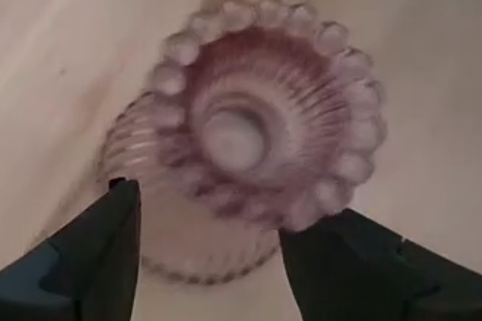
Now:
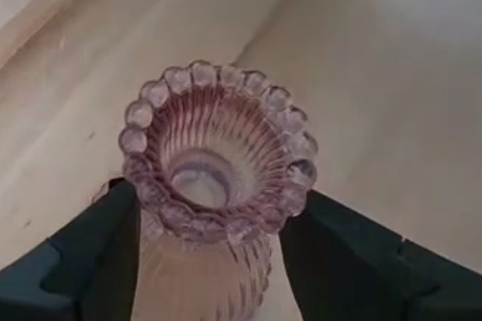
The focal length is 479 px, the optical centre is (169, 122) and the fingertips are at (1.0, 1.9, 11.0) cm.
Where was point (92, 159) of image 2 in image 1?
[115, 19]
